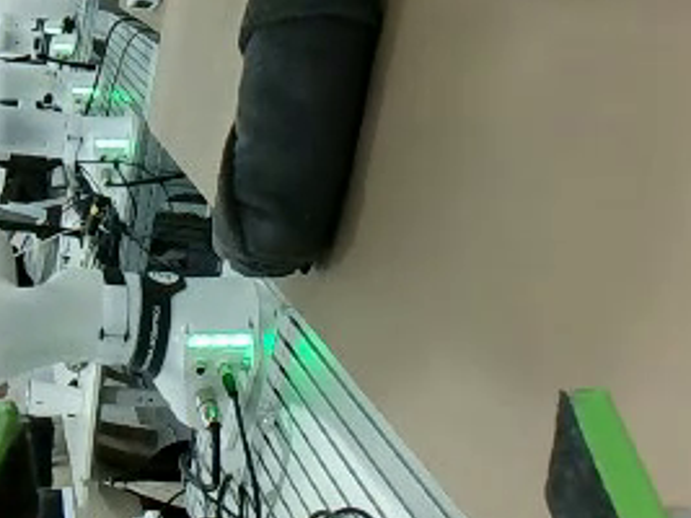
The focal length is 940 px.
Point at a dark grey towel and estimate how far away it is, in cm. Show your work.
Pixel: (309, 40)
Opposite edges: (239, 92), (360, 116)
Span in pixels = sqrt((360 - 239)^2 + (116 - 92)^2) = 123 px
Real span ≈ 7.5 cm
Depth = focal length * real span / span in pixels = 940 * 7.5 / 123 = 57.3 cm
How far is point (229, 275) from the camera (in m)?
1.15
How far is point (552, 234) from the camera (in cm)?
37.8
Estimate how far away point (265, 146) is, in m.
0.56
